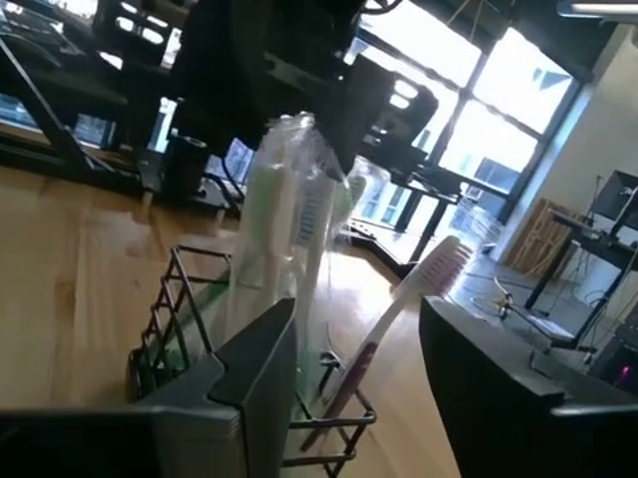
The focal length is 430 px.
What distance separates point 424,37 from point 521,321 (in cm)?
259.6

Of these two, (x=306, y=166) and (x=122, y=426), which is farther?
(x=306, y=166)

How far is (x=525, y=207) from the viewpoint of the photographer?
4.42 metres

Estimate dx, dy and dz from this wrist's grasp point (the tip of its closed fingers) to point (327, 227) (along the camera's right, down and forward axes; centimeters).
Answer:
(-0.8, -2.3, 7.0)

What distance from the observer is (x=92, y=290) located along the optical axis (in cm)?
37.1

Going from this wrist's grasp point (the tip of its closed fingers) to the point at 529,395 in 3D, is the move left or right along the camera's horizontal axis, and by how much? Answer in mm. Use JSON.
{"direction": "right", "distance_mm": 18}

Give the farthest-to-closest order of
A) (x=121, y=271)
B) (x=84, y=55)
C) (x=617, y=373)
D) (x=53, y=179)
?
(x=617, y=373)
(x=84, y=55)
(x=53, y=179)
(x=121, y=271)

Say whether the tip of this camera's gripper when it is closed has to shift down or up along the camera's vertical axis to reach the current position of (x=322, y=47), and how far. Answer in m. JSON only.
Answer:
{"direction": "up", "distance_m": 0.120}

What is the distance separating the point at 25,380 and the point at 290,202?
8.70 inches

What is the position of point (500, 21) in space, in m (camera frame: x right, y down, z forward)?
(1.614, -1.935, 3.755)

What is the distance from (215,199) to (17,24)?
2.230ft

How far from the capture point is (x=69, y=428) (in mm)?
33

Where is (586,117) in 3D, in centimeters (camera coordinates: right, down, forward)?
(260.3, -118.2, 408.9)

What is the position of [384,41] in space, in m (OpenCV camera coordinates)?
(0.572, -1.714, 3.695)

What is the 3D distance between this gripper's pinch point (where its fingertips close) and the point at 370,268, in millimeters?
623

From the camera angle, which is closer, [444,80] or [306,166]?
[306,166]

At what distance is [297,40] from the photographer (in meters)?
0.22

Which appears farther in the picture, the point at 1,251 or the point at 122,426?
the point at 1,251

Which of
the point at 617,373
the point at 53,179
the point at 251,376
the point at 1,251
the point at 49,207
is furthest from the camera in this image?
the point at 617,373

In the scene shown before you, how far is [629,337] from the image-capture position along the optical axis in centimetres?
278.3

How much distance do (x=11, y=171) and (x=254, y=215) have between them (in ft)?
1.60

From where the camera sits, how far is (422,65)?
3.83 m

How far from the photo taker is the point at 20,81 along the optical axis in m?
0.50

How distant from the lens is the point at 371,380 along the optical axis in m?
0.42

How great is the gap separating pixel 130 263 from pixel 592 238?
3.71m

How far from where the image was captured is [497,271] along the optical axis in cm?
442.9

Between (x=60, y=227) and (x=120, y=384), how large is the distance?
0.23 m
